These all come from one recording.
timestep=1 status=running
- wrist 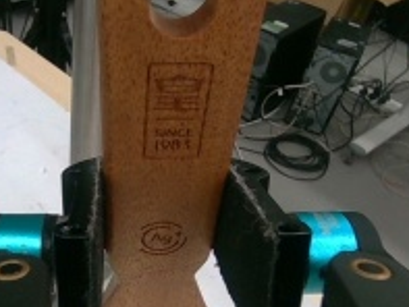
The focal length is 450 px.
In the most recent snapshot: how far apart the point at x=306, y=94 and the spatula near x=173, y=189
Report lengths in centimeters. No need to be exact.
171 cm
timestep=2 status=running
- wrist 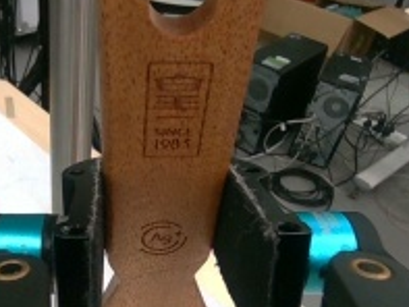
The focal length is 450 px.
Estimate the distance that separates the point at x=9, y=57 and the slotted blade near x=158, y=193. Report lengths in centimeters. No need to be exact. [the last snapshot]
164 cm
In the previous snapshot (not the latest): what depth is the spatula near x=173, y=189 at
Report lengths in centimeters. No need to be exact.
9 cm
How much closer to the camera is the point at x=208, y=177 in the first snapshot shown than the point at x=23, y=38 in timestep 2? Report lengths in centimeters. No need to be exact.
206 cm
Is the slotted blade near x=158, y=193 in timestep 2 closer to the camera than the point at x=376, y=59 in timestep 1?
yep
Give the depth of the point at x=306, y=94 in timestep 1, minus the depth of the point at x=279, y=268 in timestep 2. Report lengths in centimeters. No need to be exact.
168 cm
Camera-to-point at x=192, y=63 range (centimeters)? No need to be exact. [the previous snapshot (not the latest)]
8 cm
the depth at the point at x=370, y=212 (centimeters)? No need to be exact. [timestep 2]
167 cm
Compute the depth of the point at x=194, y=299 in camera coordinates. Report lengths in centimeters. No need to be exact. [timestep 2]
11 cm
